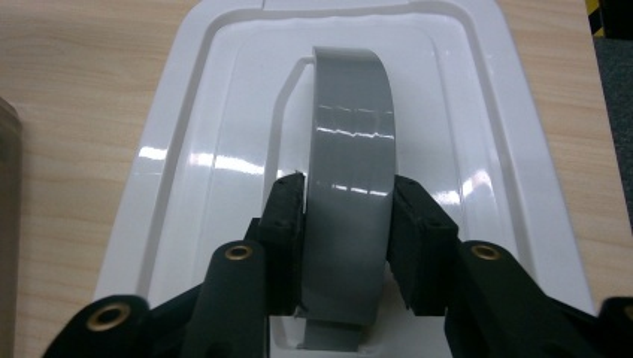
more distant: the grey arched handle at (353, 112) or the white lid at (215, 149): the white lid
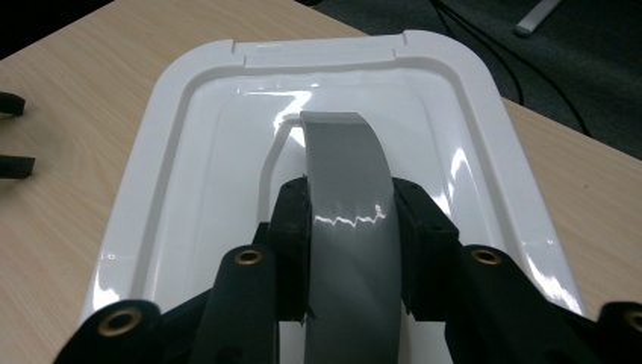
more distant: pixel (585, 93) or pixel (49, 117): pixel (585, 93)
